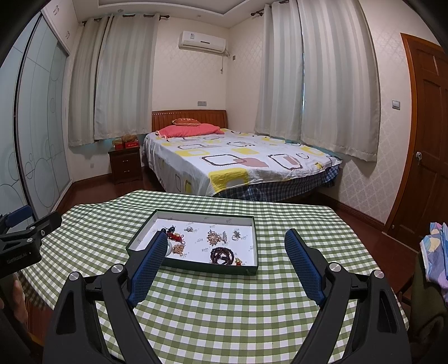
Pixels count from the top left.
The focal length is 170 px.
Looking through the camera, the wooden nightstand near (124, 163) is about 2.04 m away.
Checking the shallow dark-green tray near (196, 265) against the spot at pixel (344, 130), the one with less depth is the shallow dark-green tray near (196, 265).
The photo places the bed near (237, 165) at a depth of 0.93 m.
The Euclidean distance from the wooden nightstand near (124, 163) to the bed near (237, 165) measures 1.84 m.
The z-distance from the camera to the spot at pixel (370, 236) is 1.14 m.
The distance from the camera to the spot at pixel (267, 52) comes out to 1.78 m.
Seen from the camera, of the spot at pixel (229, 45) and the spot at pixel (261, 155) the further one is the spot at pixel (229, 45).
